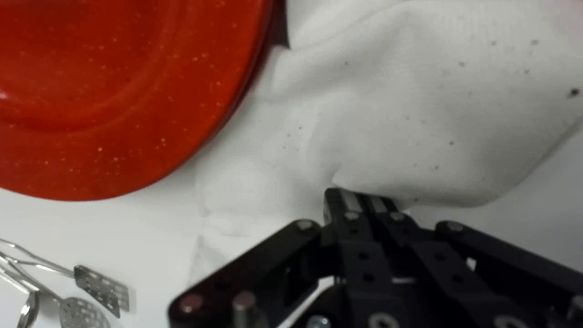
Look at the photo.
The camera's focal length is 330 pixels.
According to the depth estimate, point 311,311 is 3.4 in from the camera.
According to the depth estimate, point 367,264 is 3.7 in from the camera.
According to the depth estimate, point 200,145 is 6.0 in from the camera.
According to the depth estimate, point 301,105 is 6.1 in from the camera.
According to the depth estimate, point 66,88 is 7.1 in from the camera.
